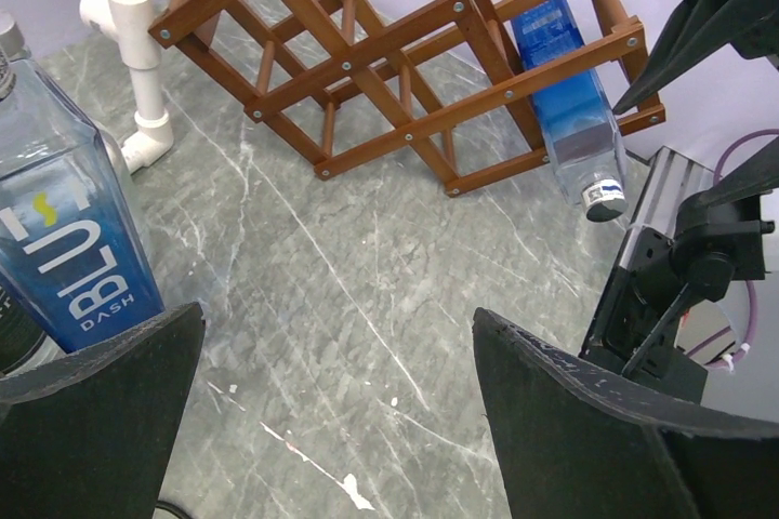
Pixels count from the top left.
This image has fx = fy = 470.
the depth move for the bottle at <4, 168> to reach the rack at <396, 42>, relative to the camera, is farther
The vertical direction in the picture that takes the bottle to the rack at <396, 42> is up.
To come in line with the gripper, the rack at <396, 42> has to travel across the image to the left.
